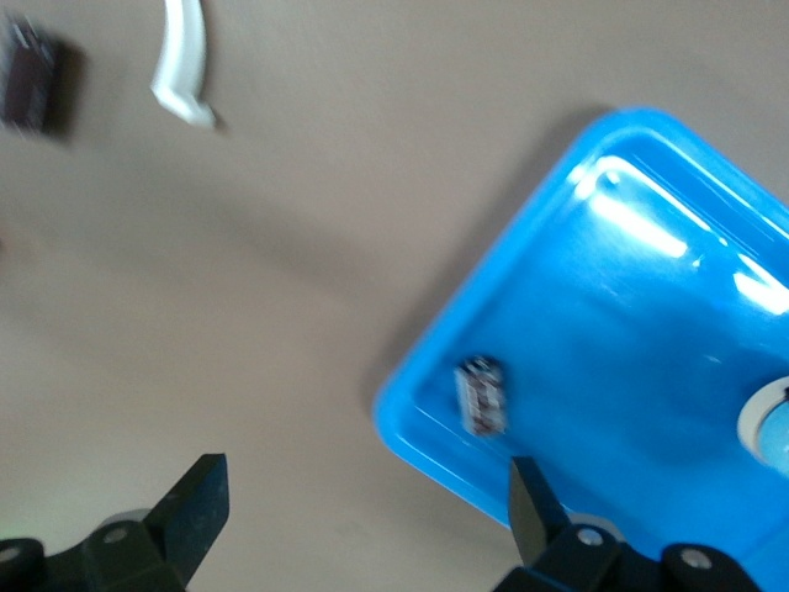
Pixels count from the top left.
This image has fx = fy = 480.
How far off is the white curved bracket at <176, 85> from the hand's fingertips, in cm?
The distance from the fingertips to the white curved bracket at <176, 85> is 25.3 centimeters.
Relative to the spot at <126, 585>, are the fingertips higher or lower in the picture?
The fingertips are higher in the picture.
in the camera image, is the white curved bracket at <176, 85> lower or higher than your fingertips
The white curved bracket at <176, 85> is higher in the camera image.
